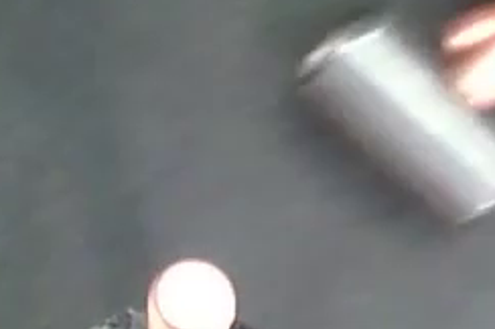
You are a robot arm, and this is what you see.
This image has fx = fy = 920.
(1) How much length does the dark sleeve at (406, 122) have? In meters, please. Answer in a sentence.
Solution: I'd put the dark sleeve at (406, 122) at 0.042 metres.
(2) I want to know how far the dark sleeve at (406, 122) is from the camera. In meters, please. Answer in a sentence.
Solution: Its depth is about 0.157 metres.
